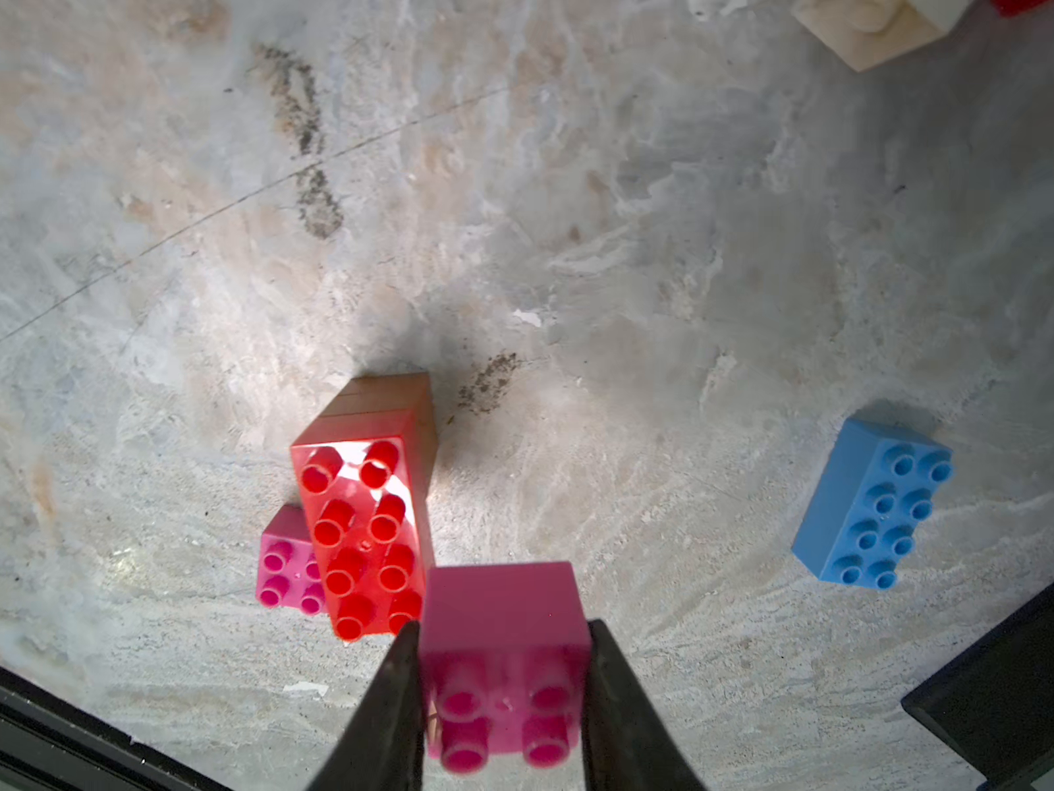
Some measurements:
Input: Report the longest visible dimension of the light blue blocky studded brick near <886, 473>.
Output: It measures roughly 0.064 meters.
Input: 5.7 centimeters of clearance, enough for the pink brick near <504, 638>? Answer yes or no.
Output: yes
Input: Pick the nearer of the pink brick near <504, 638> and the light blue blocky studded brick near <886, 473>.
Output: The pink brick is in front.
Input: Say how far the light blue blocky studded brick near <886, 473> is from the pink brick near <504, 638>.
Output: Around 0.179 meters, point to point.
